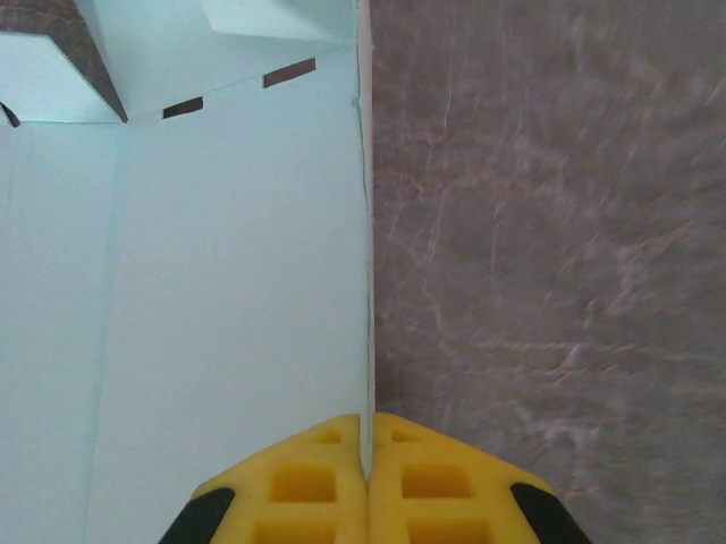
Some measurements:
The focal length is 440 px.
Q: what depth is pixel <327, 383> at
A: 14.3 cm from the camera.
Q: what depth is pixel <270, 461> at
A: 7.2 cm from the camera.
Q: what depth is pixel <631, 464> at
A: 16.9 cm from the camera.
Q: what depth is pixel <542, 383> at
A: 16.9 cm from the camera.
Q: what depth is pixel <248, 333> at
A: 14.8 cm from the camera.
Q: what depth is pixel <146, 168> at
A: 16.0 cm from the camera.
